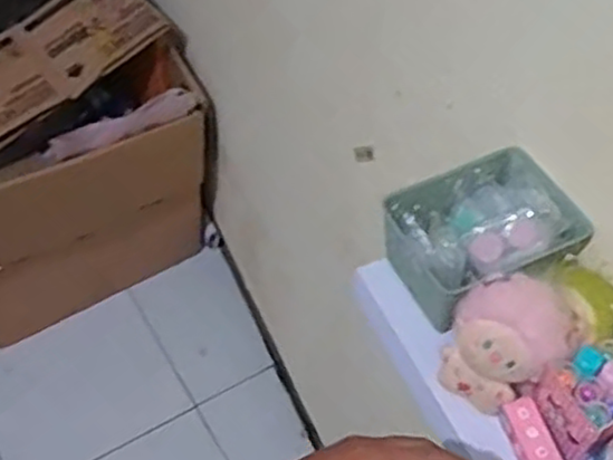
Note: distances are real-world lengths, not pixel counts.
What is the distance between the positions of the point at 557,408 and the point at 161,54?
1.228 m

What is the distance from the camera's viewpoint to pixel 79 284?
1.626 meters

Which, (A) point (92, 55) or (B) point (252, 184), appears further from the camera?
(B) point (252, 184)

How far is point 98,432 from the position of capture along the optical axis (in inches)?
64.26

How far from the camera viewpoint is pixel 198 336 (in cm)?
168.3

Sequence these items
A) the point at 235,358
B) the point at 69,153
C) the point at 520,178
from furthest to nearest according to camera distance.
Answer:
the point at 235,358 > the point at 69,153 > the point at 520,178

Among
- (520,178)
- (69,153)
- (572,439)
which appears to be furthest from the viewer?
(69,153)

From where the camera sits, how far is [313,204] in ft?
5.502

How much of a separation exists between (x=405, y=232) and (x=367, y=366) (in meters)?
0.964

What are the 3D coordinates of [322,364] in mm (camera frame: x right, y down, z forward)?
(33, 283, 1642)

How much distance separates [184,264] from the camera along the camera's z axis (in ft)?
5.817

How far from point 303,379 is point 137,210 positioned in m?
0.508

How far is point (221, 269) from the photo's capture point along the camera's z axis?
69.31 inches

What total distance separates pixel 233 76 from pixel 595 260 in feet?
3.789

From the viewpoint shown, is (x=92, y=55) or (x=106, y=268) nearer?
(x=92, y=55)

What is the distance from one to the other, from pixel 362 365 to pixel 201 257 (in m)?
0.464

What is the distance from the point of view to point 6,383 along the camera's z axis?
1591 mm

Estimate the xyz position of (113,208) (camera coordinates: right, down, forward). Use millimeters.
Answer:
(-378, -43, 1508)

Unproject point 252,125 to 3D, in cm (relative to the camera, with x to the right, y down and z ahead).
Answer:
(-11.8, -22.9, 170.4)

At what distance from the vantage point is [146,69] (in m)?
1.566

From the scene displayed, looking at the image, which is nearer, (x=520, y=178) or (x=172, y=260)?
(x=520, y=178)

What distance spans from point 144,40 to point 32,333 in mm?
663

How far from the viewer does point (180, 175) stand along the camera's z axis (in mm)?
1546
